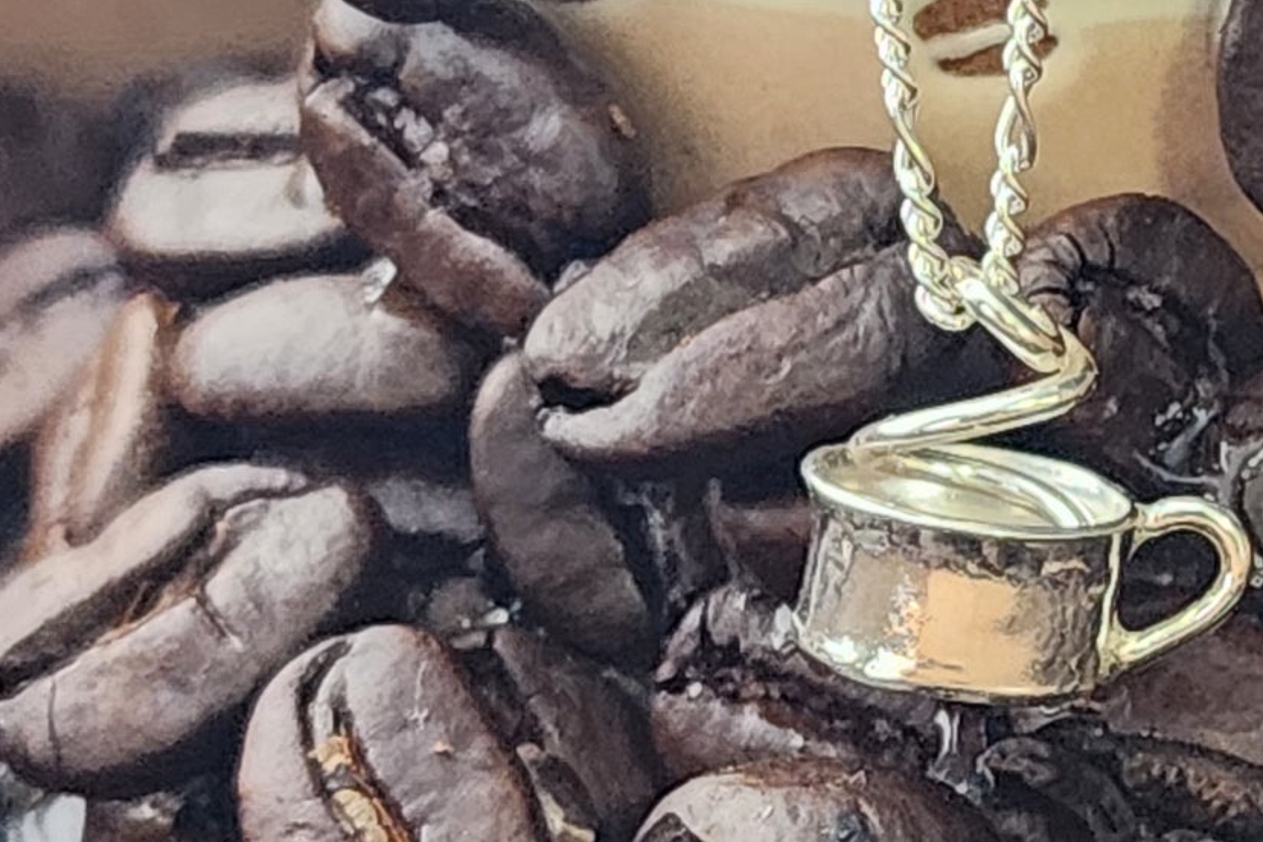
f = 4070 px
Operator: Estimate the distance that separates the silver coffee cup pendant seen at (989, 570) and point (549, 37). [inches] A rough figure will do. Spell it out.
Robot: One inch.
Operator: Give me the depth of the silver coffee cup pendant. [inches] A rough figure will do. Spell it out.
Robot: Four inches.
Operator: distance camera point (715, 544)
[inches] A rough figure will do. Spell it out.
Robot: Five inches.
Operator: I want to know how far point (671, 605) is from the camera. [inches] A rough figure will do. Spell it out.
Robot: Five inches.
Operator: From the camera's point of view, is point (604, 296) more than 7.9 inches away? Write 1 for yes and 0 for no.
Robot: 0
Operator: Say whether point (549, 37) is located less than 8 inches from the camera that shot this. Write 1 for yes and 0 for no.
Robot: 1
